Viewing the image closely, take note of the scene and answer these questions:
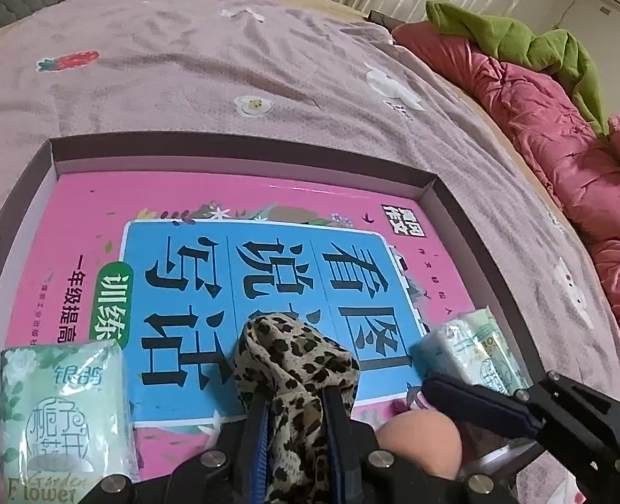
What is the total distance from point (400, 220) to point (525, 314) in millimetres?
144

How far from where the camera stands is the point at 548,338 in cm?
24.2

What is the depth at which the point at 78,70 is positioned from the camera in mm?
246

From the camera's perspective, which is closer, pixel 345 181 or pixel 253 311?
pixel 253 311

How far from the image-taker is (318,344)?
0.392 ft

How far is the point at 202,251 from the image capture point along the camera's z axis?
17.0 cm

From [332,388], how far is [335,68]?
17.30 inches

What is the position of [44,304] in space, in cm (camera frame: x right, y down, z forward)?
(-12.7, 1.9, 11.9)

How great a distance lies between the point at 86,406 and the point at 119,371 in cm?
1.9

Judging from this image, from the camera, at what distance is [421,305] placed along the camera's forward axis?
0.199 metres

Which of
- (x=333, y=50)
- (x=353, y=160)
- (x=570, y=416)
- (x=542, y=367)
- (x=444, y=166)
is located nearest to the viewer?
(x=570, y=416)

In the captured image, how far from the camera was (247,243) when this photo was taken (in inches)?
7.22

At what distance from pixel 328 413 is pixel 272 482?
0.093ft

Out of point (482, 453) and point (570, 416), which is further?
point (482, 453)

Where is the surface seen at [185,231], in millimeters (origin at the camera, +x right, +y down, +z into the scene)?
(-69, -13, 175)

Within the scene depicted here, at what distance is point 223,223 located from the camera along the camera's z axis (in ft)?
0.617

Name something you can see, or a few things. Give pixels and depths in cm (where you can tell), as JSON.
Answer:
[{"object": "mauve bedspread", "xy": [195, 71], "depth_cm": 29.1}, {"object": "sponge", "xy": [420, 444], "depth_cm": 9.7}, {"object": "green cloth", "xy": [517, 39]}, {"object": "red quilt", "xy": [596, 178]}, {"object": "shallow purple box", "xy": [249, 143], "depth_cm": 21.2}, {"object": "leopard-print cloth", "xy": [297, 359], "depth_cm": 11.1}]

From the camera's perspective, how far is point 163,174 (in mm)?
199
